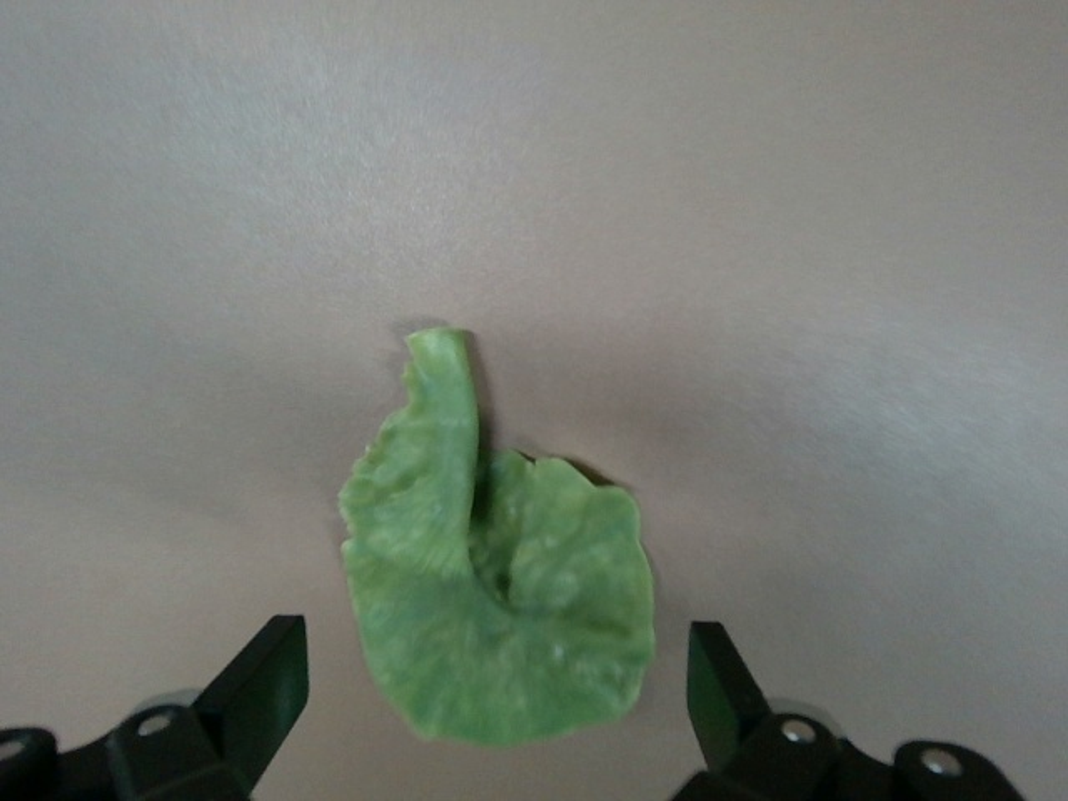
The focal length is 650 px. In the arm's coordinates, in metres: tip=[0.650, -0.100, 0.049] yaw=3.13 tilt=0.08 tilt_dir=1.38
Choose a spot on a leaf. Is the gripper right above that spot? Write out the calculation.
Leaf: at (498, 568)
Spot straight below the gripper: (510, 571)
Offset right in the picture ≈ -0.004 m
Offset up in the picture ≈ 0.000 m
Picture right, in the arm's axes = (cos(yaw), sin(yaw)) = (cos(3.13), sin(3.13)) = (-1.000, 0.012)
Picture up, in the arm's axes = (-sin(yaw), cos(yaw)) = (-0.012, -1.000)
Move = offset right × picture right + offset up × picture up = -0.004 × (-1.000, 0.012) + 0.000 × (-0.012, -1.000) = (0.004, 0.000) m
Goal = tip + move = (0.650, -0.100) + (0.004, 0.000) = (0.654, -0.100) m
Length of the move = √(0.004² + 0.000²) = 0.004 m
Lined up (within 0.02 m)? 0.004 < 0.02, so yes
